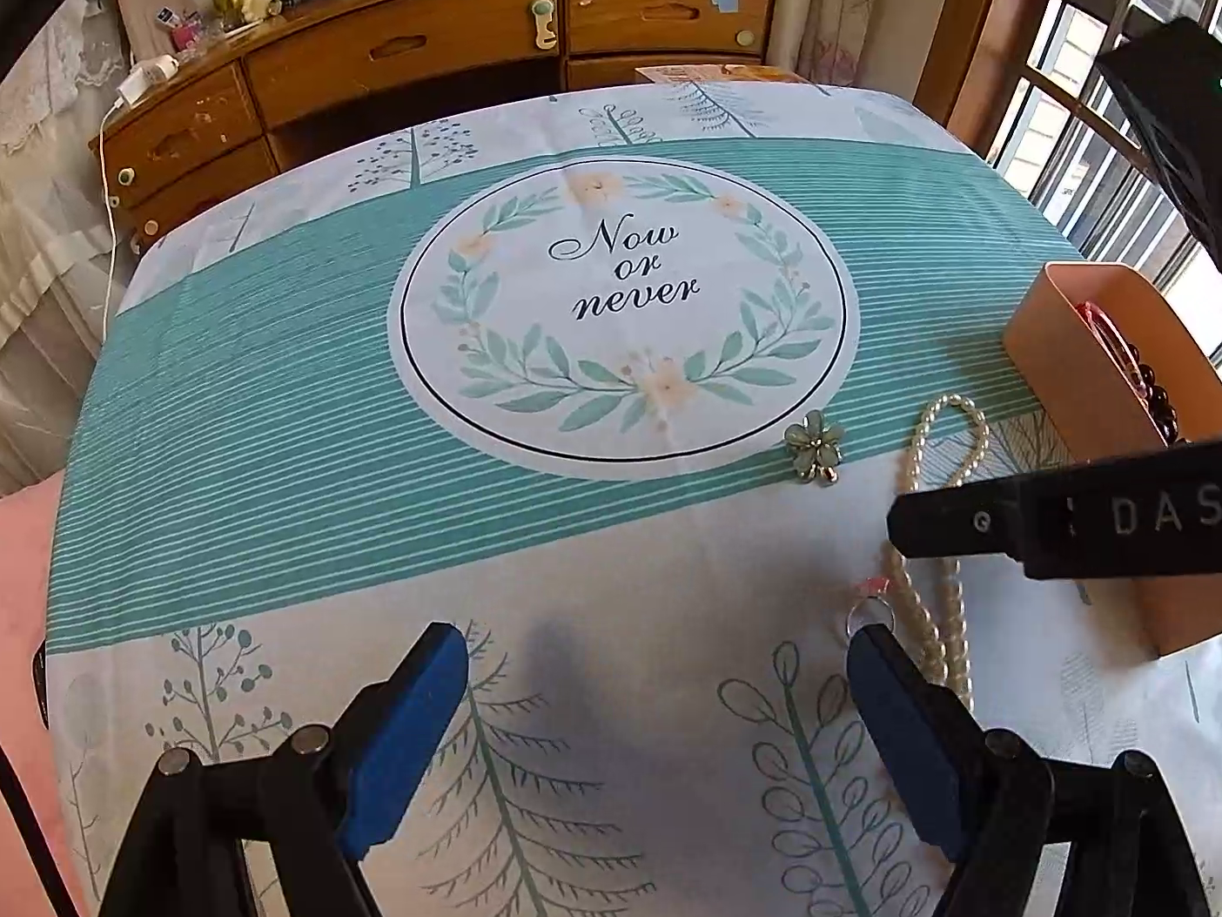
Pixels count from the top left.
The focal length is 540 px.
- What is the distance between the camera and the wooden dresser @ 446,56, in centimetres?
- 56.0cm
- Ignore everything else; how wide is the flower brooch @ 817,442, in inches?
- 0.7in
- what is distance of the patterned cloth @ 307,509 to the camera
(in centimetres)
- 16.0cm
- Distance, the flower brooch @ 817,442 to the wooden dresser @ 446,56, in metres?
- 0.826m
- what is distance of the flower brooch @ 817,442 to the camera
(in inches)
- 6.5in
